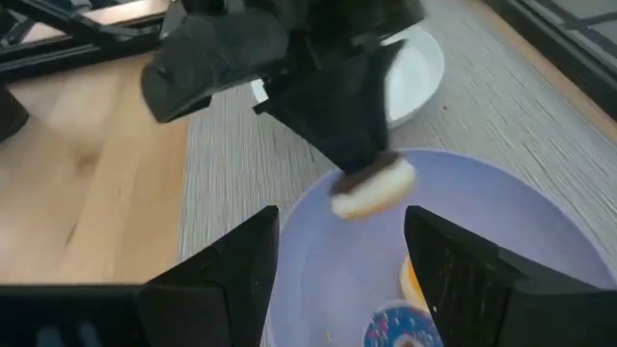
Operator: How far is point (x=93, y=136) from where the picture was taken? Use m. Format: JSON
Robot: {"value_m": 0.352}
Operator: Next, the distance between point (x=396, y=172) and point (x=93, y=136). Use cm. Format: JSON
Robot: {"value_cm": 34.8}
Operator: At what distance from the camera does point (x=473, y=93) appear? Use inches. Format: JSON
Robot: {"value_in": 12.2}
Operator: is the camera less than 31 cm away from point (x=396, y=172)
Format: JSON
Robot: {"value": true}
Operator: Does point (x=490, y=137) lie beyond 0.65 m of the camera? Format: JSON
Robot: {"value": false}
